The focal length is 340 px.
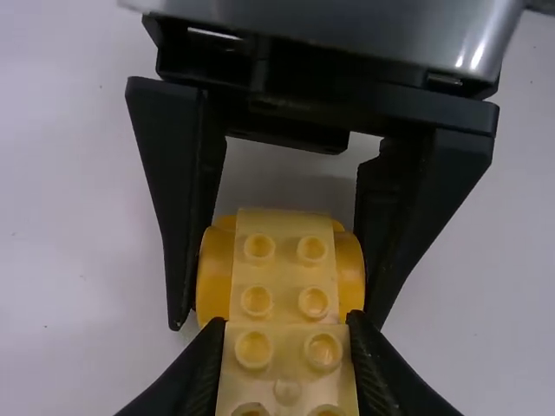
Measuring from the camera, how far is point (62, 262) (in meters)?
0.14

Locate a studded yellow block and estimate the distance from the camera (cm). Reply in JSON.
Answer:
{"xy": [286, 365], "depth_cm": 8.2}

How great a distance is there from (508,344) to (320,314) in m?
0.10

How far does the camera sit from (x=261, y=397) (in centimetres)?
7.8

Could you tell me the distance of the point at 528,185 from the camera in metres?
0.18

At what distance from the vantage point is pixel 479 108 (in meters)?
0.09

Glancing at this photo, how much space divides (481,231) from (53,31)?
0.895ft

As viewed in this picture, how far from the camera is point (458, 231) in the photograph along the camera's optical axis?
163mm

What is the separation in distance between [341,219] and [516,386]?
9.5 cm

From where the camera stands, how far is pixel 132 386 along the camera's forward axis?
0.386 ft

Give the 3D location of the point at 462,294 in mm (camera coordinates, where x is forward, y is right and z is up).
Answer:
(147, 78, -36)

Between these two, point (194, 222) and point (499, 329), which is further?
point (499, 329)

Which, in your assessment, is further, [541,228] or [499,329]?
[541,228]

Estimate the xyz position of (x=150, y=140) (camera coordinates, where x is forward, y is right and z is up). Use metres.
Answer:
(0.090, -0.036, 0.019)

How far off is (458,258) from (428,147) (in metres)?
0.09

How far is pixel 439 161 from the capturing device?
0.301 ft

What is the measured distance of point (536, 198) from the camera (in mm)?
178
